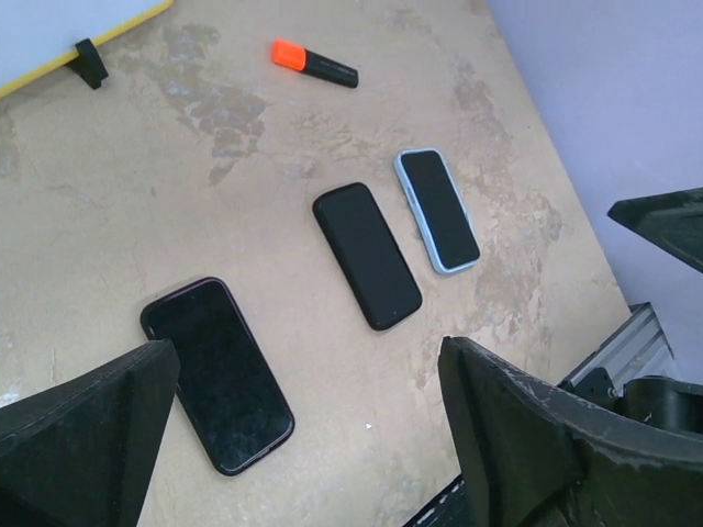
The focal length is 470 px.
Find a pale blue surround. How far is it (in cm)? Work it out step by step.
Pixel: (436, 209)
Endpoints: (414, 150), (461, 270)
Size in the image = √((461 − 414)² + (270 − 150)²) = 129 px
Physical size ≈ 15.3 cm
Distance from the camera = focal length × physical size ÷ size in the image = 470 × 15.3 ÷ 129 = 55.7 cm
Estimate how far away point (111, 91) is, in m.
0.404
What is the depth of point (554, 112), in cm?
76.6
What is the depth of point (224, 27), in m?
0.482
